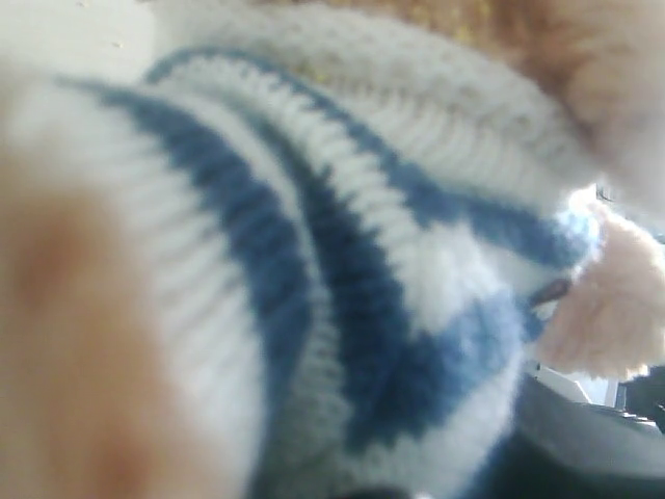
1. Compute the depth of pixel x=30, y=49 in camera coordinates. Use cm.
19.7
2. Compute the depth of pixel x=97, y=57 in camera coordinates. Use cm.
22.0
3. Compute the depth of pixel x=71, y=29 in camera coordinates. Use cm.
21.1
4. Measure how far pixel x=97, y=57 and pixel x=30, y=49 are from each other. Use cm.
2.8
